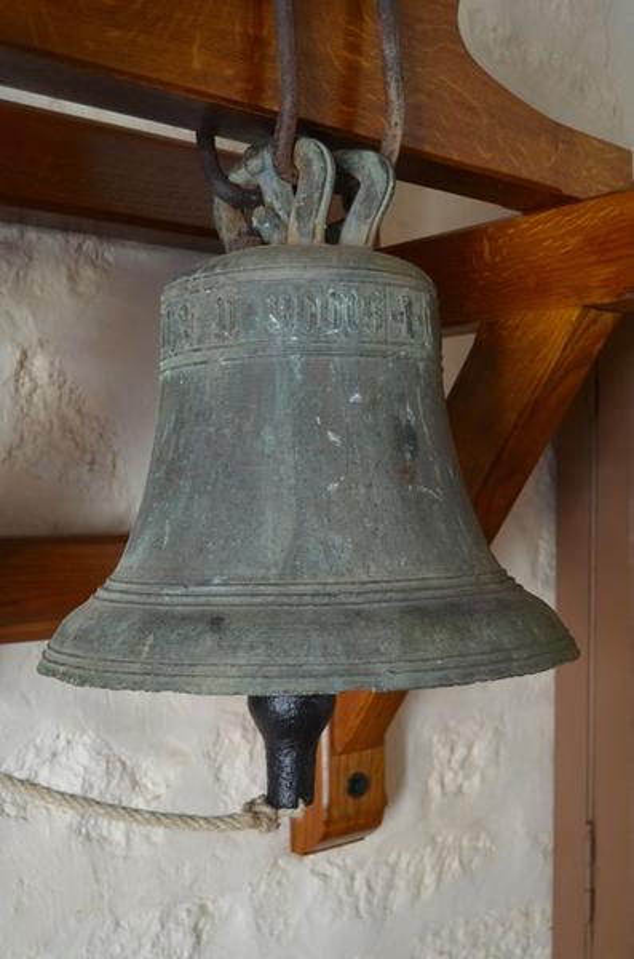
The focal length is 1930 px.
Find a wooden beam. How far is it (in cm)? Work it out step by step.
Location: (494, 475)
Edges: (302, 849), (570, 307)
Apparent size = √((570 - 302)² + (849 - 307)²) = 605 px
True size ≈ 68.1 cm
Distance from the camera = focal length × true size / apparent size = 1930 × 68.1 / 605 = 217.2 cm
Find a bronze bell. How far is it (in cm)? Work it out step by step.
Location: (304, 501)
Edges: (304, 692), (342, 160)
Apparent size = √((342 - 304)² + (692 - 160)²) = 533 px
True size ≈ 43.6 cm
Distance from the camera = focal length × true size / apparent size = 1930 × 43.6 / 533 = 157.9 cm
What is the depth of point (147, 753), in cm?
220.5
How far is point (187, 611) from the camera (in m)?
1.52
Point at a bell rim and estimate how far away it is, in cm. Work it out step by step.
Location: (307, 648)
Edges: (43, 652), (570, 638)
Apparent size = √((570 - 43)² + (652 - 638)²) = 527 px
True size ≈ 40.9 cm
Distance from the camera = focal length × true size / apparent size = 1930 × 40.9 / 527 = 149.8 cm
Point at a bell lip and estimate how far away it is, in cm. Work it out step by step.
Location: (310, 681)
Edges: (42, 672), (578, 652)
Apparent size = √((578 - 42)² + (672 - 652)²) = 536 px
True size ≈ 41.6 cm
Distance from the camera = focal length × true size / apparent size = 1930 × 41.6 / 536 = 149.8 cm
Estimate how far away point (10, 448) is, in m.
2.09
